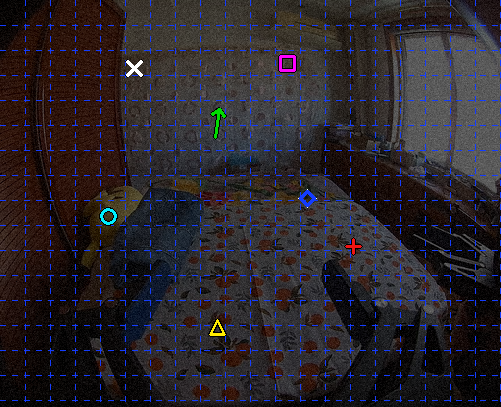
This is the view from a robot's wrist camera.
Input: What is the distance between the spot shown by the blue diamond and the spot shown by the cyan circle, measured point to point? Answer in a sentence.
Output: The estimated distance from the spot shown by the cyan circle to the spot shown by the blue diamond is 1.08 m.
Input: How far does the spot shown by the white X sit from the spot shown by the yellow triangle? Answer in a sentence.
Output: Taking depth into account, the spot shown by the yellow triangle and the spot shown by the white X are 2.30 m apart.
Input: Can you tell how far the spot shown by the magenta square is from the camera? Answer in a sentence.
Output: The distance between the lens and the spot shown by the magenta square is 1.62 m.
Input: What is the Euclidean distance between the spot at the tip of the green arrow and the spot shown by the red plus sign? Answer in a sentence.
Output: Measured point to point, the spot at the tip of the green arrow and the spot shown by the red plus sign are 1.86 m apart.
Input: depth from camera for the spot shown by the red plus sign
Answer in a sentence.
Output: The spot shown by the red plus sign is at a depth of 0.39 m.
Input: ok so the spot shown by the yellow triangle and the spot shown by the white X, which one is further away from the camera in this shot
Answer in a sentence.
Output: Of the spot shown by the yellow triangle and the spot shown by the white X, the more distant from the viewpoint is the spot shown by the white X.
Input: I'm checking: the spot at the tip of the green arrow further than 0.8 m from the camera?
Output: yes
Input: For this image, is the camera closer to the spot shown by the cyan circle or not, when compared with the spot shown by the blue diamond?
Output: yes
